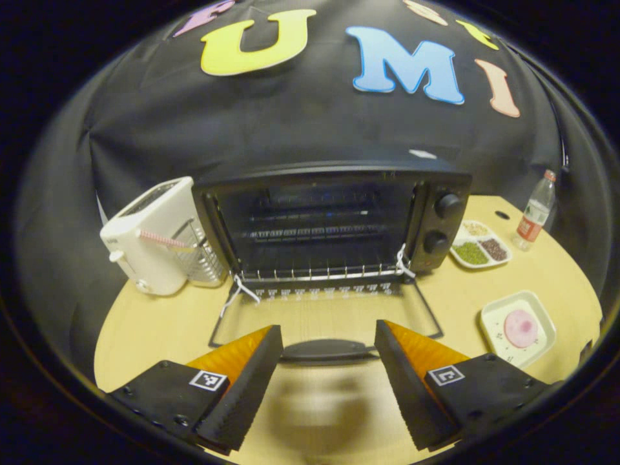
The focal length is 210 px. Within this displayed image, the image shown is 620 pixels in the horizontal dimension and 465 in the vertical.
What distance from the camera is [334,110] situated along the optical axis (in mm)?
438

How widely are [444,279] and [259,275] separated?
29.9 centimetres

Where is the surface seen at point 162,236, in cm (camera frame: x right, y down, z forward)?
(-24.3, 0.6, 27.7)

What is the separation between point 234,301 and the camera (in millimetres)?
295

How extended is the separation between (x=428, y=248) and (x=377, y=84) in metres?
0.489

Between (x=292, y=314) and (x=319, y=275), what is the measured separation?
7.5 centimetres

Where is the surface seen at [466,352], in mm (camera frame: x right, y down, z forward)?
(199, 177, 163)

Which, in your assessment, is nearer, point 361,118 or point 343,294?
point 343,294

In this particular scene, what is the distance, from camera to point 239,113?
0.432 meters

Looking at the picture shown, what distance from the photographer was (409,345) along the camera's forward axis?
95mm

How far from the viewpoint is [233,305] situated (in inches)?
11.37

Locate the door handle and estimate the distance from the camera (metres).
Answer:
[325, 351], 0.210 metres

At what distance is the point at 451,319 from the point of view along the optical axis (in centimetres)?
21.7

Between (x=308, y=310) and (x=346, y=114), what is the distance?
0.507m

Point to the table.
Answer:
[154,329]

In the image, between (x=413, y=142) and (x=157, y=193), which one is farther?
(x=413, y=142)

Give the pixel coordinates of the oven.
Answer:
(327,219)

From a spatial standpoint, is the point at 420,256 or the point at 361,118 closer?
the point at 420,256

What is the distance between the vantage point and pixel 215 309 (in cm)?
28.2

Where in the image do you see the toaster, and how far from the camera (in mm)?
(150, 235), 245 mm

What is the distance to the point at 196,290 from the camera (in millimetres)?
319
